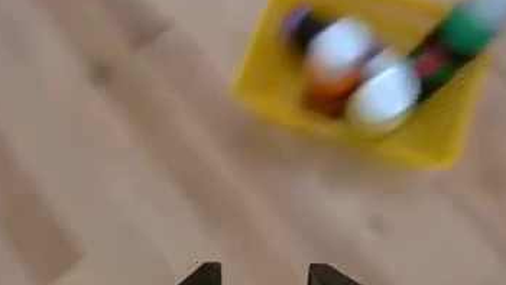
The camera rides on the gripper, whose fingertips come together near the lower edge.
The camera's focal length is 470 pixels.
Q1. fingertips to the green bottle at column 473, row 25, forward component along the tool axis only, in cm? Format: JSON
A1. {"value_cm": 21.4}

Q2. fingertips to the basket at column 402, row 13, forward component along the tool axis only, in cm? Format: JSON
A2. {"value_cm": 26.6}

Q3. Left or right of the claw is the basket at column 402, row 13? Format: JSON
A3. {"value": "right"}

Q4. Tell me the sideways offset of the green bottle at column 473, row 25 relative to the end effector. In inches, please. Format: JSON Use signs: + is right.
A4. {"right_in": 5.7}

